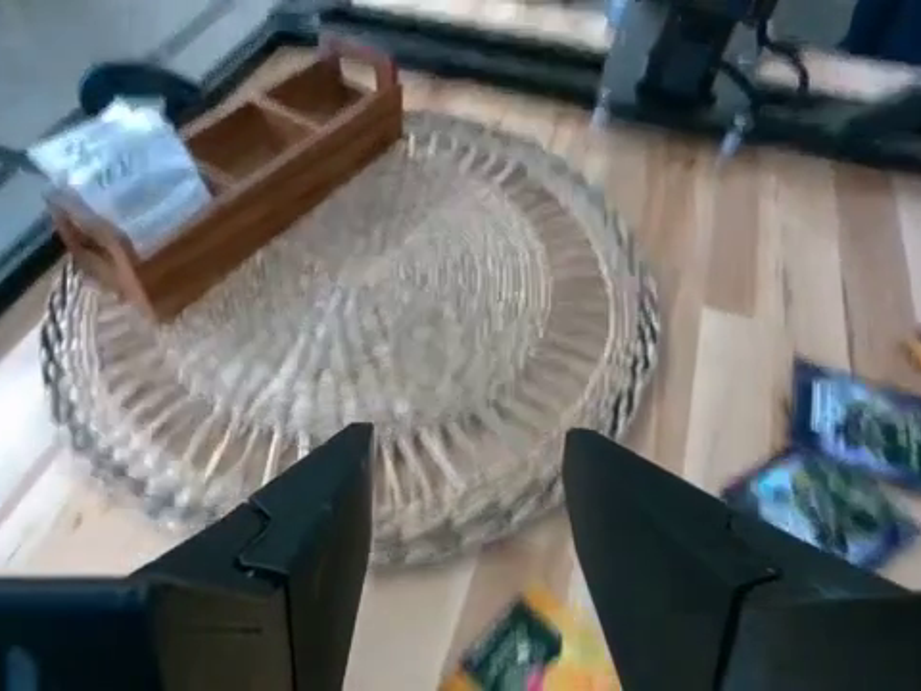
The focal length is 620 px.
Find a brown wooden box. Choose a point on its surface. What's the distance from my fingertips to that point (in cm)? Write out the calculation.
Where the fingertips would meet: at (482, 459), depth ≈ 11.0 cm
Brown wooden box: at (286, 146), depth ≈ 43.3 cm
Ahead = object depth − fingertip depth = 43.3 − 11.0 = 32.3 cm
Right of the fingertips ≈ -10.6 cm
Down from the fingertips ≈ -16.2 cm
Distance = √(ahead² + right² + down²) = √(32.3² + (-10.6)² + (-16.2)²) = 37.7 cm
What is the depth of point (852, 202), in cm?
46.7
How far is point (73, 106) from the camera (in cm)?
205.1
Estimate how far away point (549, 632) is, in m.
0.27
